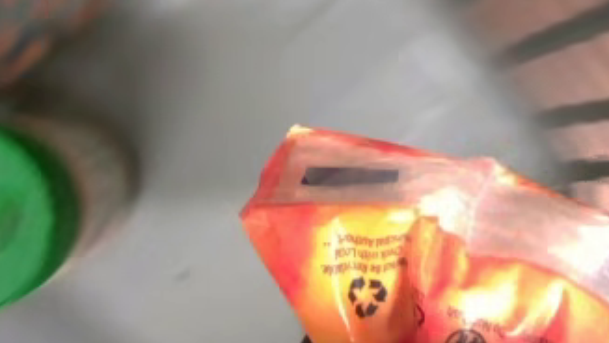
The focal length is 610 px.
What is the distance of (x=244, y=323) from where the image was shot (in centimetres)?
30.5

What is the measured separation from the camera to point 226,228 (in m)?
0.301

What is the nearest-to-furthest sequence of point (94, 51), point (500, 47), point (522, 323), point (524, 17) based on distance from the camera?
1. point (522, 323)
2. point (524, 17)
3. point (500, 47)
4. point (94, 51)

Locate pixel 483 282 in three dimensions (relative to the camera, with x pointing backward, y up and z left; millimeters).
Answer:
(-64, -12, -19)

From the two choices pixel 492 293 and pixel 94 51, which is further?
pixel 94 51

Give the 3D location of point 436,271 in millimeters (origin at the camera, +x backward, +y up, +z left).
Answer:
(-65, -11, -14)

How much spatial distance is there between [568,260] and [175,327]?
0.864ft

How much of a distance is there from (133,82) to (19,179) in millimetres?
92

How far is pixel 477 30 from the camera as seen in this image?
26.8 cm

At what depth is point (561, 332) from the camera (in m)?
0.063

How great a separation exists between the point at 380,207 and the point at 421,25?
0.769 ft

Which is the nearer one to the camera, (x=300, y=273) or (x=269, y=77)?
(x=300, y=273)

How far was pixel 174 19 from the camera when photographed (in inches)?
11.43

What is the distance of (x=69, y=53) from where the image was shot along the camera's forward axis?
11.29 inches

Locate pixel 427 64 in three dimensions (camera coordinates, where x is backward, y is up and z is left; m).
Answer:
(-0.289, 0.052, -0.060)

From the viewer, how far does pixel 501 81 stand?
0.921 feet

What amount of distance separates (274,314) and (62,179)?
0.405 feet

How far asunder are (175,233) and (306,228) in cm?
24.1

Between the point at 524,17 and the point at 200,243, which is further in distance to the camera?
the point at 200,243

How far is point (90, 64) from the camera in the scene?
0.293 m

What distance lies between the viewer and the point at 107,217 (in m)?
0.273

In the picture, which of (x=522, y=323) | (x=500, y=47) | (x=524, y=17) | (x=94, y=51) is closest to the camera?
(x=522, y=323)

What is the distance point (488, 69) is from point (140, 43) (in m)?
0.165
